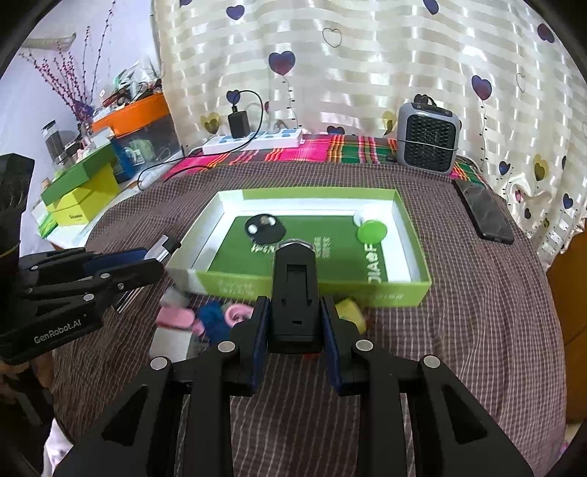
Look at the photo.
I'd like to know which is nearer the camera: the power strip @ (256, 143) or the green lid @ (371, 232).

the green lid

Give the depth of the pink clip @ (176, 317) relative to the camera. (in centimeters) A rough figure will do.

18cm

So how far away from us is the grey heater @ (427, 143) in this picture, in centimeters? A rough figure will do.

31cm

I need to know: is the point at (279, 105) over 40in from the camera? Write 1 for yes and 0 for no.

0

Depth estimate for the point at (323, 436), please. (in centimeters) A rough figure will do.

12cm

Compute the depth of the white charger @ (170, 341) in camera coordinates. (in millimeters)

162mm

